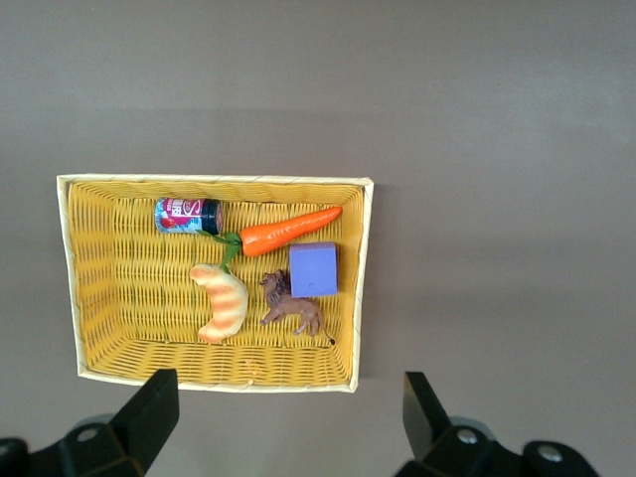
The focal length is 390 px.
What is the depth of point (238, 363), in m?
0.561
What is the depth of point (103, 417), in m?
0.612
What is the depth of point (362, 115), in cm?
52.1
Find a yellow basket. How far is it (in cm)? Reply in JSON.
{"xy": [214, 181], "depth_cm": 47.3}
